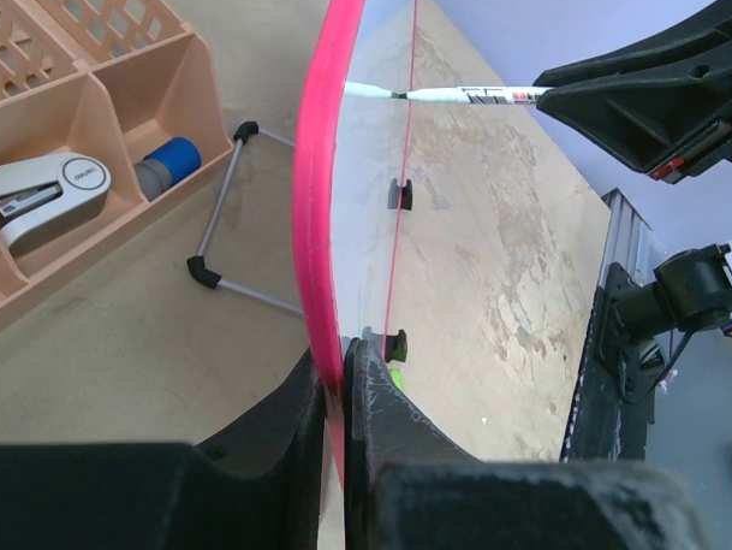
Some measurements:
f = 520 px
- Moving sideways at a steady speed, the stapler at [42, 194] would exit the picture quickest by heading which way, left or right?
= left
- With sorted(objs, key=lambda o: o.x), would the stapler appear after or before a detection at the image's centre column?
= before
